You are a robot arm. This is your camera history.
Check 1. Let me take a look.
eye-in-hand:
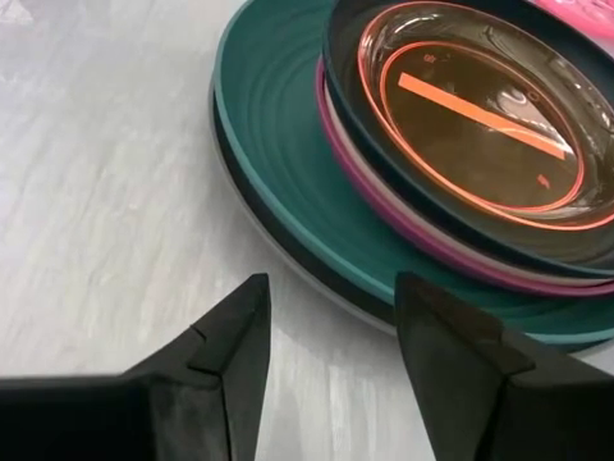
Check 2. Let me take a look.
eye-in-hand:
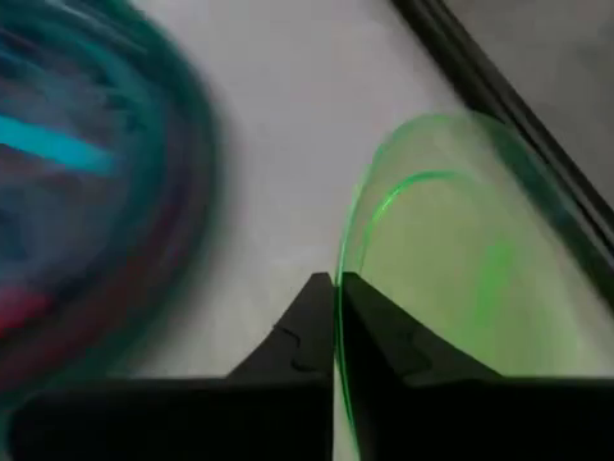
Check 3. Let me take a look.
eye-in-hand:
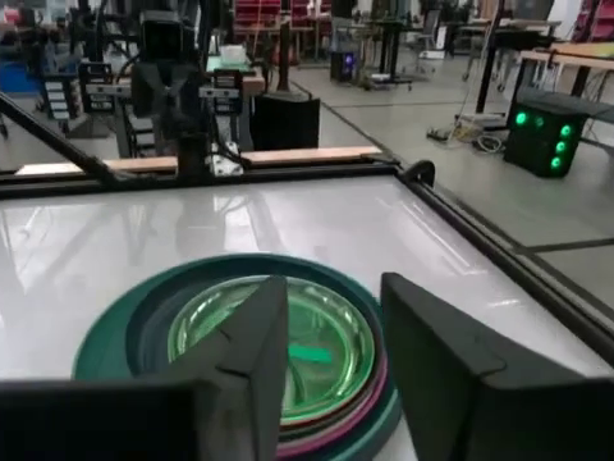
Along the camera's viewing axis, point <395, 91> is 4859 mm out.
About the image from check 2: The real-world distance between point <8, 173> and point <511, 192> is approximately 270 mm.
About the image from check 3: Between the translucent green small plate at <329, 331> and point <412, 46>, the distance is 5418 mm.
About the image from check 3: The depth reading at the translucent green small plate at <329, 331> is 349 mm.
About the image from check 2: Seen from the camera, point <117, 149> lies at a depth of 182 mm.
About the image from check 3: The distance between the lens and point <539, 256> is 2100 mm.
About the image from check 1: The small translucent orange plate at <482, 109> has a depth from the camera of 225 mm.
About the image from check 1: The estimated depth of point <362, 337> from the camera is 181 mm.
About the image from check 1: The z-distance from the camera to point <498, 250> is 161 mm.
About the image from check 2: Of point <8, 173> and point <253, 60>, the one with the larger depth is point <253, 60>.
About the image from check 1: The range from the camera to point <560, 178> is 211 mm.
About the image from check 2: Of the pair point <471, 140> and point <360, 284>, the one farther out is point <471, 140>.
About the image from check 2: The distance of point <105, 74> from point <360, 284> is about 172 mm.
